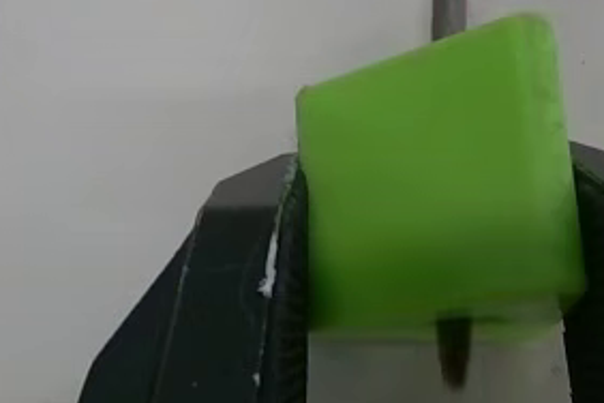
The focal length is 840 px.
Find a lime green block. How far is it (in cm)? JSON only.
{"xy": [433, 151], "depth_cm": 8.2}
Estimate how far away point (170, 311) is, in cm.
6.8
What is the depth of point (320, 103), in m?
0.091
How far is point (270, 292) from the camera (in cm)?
6.8
